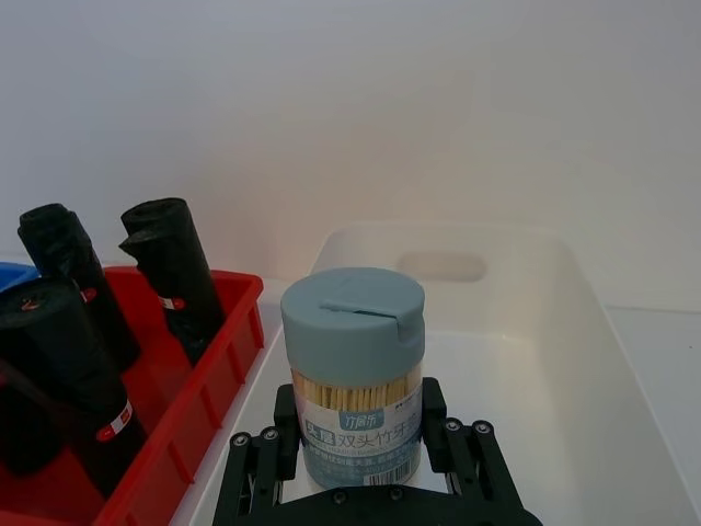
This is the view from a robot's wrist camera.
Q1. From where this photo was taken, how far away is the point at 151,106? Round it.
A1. Measured from the camera, the point at 151,106 is 44 cm away.

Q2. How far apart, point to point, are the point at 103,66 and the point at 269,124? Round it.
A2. The Euclidean distance from the point at 103,66 to the point at 269,124 measures 18 cm.

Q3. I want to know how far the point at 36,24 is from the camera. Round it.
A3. Looking through the camera, the point at 36,24 is about 42 cm away.

